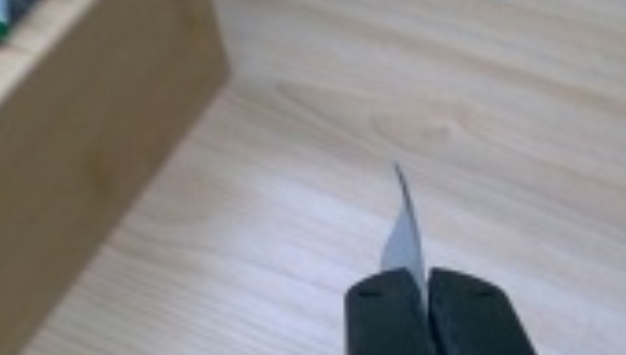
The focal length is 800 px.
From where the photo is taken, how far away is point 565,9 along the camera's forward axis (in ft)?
1.027

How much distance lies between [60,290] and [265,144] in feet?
0.280

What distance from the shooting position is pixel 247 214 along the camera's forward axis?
0.269 meters

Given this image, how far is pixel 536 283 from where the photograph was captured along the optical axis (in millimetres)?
243

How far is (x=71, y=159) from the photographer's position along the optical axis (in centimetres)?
23.8

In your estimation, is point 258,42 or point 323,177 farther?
point 258,42

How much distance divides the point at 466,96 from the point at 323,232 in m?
0.076

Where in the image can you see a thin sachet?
[404,232]

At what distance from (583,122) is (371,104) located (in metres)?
0.075

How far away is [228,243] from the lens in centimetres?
26.2

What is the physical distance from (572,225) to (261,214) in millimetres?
102

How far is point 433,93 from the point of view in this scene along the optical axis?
0.963 feet

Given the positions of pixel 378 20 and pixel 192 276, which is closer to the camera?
pixel 192 276

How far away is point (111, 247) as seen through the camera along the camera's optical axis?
265 mm

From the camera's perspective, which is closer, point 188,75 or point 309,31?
point 188,75

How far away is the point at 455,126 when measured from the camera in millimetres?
283

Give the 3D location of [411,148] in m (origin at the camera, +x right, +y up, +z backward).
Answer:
(0.035, 0.010, -0.279)

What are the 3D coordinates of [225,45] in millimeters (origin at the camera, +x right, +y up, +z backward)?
(-31, 46, -295)
